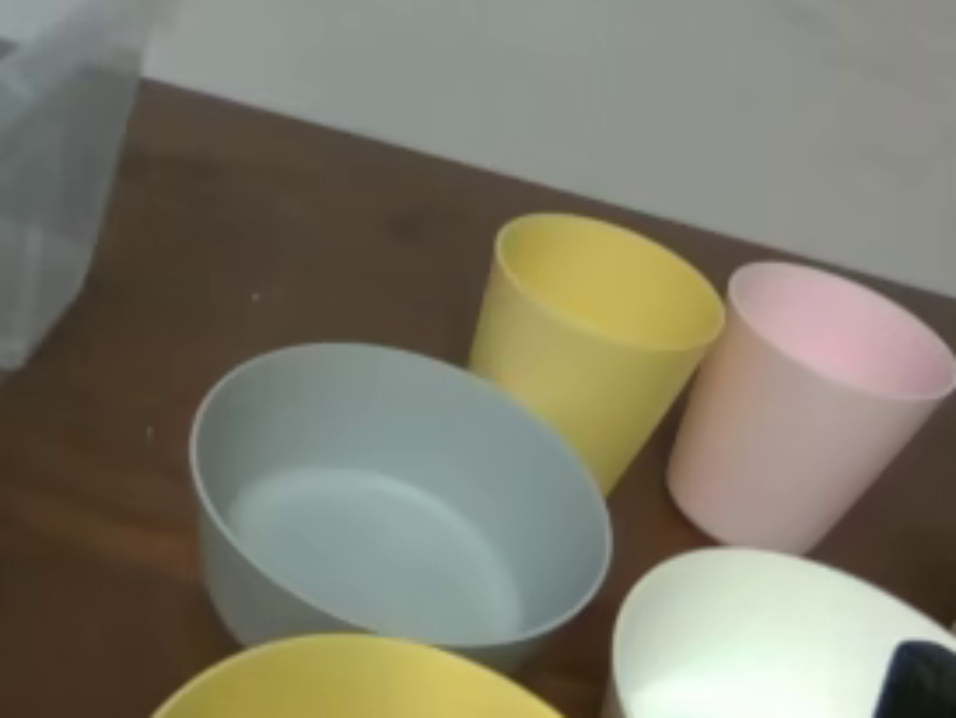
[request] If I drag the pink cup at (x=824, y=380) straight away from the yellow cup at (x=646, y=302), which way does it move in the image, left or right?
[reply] right
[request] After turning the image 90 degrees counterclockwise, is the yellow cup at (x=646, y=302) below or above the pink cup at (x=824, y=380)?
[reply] below
